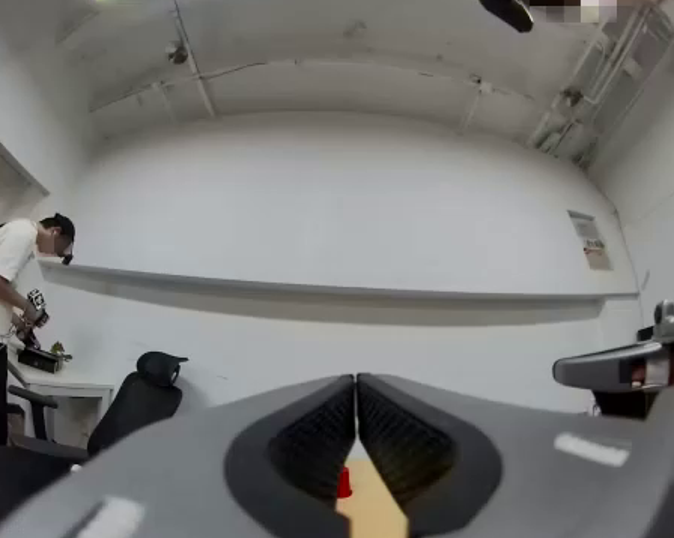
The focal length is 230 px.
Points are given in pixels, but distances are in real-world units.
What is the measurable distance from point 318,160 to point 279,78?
0.842 m

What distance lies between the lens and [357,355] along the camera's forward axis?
43.27 inches

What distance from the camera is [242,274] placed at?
3.660ft

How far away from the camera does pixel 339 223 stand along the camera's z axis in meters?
1.241

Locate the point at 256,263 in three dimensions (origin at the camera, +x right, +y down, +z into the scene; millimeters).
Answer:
(-418, -27, 1141)

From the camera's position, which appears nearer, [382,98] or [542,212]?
[542,212]

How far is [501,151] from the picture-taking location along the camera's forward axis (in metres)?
1.594

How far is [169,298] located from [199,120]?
1.740 meters

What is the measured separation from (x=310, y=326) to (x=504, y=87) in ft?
7.625

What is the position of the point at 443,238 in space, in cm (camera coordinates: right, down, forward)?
(60.1, -17.6, 120.1)

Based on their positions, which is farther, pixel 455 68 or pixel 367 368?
pixel 455 68

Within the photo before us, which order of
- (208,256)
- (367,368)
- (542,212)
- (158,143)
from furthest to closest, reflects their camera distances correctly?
(158,143), (542,212), (208,256), (367,368)

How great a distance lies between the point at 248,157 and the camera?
150.5 centimetres

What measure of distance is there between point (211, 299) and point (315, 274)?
0.660 m

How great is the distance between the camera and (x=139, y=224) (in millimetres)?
1289

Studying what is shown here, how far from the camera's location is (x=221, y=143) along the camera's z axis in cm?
159.8

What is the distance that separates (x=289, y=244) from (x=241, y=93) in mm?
1538

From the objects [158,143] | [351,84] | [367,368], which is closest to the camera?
[367,368]

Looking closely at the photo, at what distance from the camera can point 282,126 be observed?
1657 millimetres

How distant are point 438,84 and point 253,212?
1711 mm

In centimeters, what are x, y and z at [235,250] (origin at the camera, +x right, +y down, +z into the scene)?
(-55.4, -10.2, 117.8)

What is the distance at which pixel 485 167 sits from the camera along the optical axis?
1482mm

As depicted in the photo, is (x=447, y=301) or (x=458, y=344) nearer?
(x=458, y=344)
